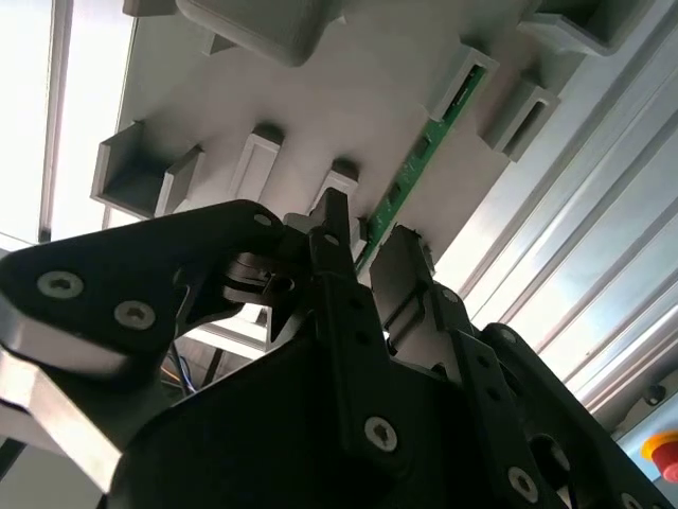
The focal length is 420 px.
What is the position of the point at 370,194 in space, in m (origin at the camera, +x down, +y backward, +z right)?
(-0.034, -0.248, 0.019)

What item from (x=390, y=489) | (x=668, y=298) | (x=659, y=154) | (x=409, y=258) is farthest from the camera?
(x=668, y=298)

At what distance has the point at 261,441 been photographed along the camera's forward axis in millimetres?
63

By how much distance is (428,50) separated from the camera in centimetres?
20.7

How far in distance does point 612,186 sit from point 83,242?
27.3 centimetres

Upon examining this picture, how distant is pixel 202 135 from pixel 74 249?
0.174 metres

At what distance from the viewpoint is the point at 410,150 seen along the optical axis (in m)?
0.234

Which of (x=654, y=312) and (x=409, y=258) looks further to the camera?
(x=654, y=312)

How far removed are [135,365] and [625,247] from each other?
0.975 ft

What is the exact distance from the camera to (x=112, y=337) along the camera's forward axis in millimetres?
65

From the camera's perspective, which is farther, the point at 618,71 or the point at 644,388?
the point at 644,388

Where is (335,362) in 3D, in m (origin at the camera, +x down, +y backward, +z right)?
(0.020, -0.075, 0.000)

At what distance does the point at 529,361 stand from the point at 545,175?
16.7cm

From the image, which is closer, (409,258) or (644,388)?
(409,258)

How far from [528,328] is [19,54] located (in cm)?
36.1

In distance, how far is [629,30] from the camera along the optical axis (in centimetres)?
16.6

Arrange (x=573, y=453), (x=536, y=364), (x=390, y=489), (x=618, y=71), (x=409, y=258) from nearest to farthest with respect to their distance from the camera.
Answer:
1. (x=390, y=489)
2. (x=573, y=453)
3. (x=536, y=364)
4. (x=409, y=258)
5. (x=618, y=71)

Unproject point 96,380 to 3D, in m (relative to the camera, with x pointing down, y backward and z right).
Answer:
(0.020, -0.066, -0.038)

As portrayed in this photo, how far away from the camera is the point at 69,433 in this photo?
0.065 m

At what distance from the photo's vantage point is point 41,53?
22.3 centimetres

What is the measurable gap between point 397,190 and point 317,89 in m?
0.069

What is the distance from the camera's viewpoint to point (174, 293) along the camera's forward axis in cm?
7.9

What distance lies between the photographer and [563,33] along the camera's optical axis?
17.2 cm
